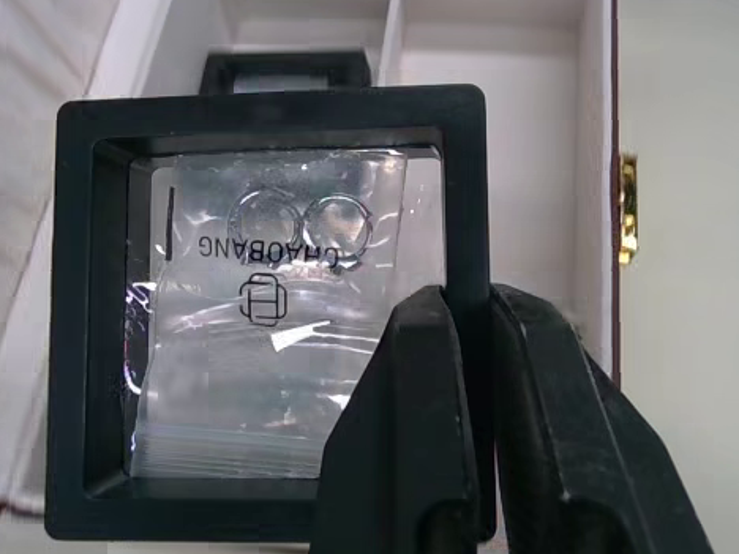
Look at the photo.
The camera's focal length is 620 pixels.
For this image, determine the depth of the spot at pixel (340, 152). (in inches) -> ~4.2 in
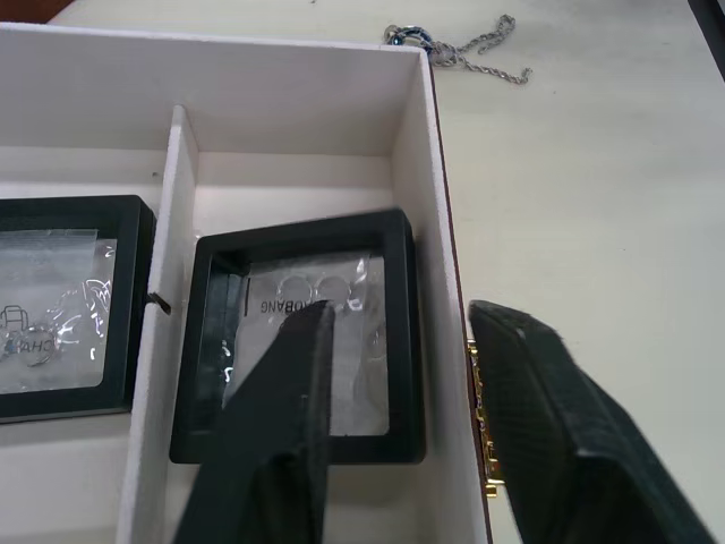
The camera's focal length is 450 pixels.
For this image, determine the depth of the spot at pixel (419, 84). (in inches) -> ~5.4 in
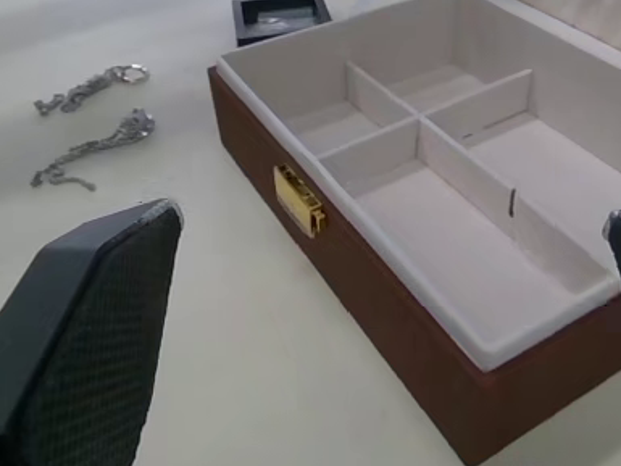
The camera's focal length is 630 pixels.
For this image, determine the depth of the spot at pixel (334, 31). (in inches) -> ~13.4 in
